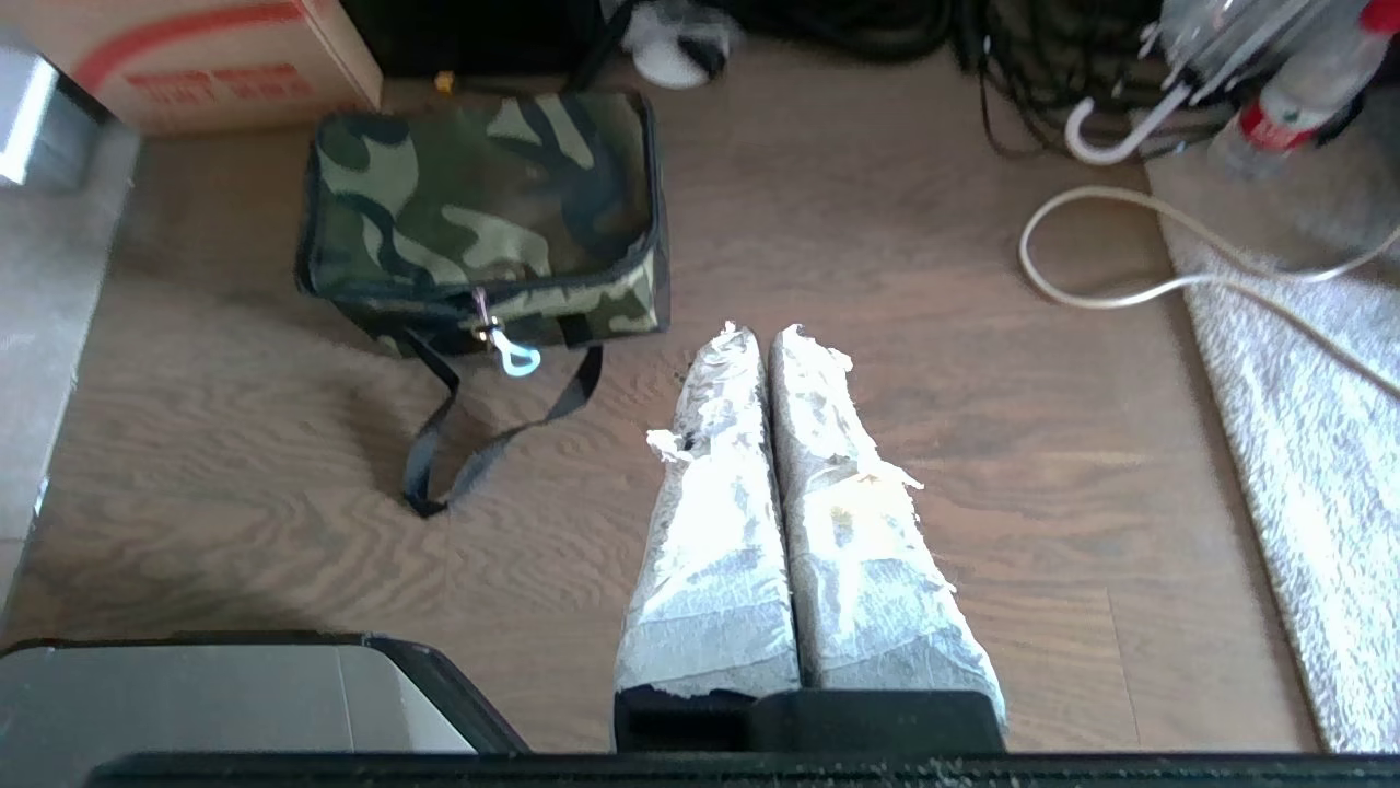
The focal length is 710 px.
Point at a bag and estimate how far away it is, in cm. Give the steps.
Location: (483, 247)
Edges: (464, 102), (503, 449)
Size in pixels = √((503 - 464)² + (449 - 102)²) = 349 px
True size ≈ 32.7 cm
Distance from the camera = focal length × true size / size in pixels = 710 × 32.7 / 349 = 66.5 cm
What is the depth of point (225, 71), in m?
0.777
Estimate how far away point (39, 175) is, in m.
0.834
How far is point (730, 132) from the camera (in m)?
0.829
